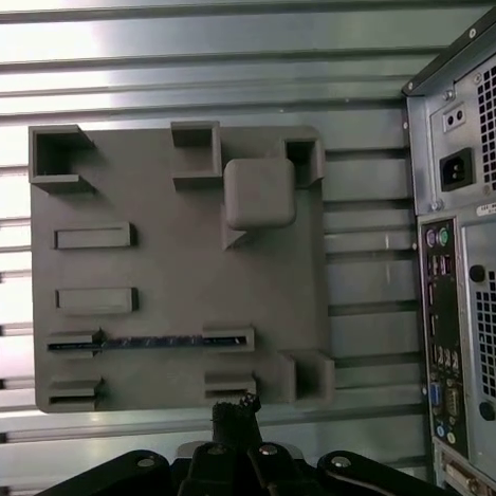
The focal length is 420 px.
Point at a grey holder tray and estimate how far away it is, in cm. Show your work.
Pixel: (180, 288)
Endpoints: (33, 269), (324, 261)
Size in the image = sqrt((324 - 33)^2 + (269 - 261)^2) = 291 px
True size: about 21.4 cm
Depth = focal length * true size / size in the image = 420 * 21.4 / 291 = 30.9 cm
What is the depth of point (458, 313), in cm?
26.8
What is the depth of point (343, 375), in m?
0.317
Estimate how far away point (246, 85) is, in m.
0.321
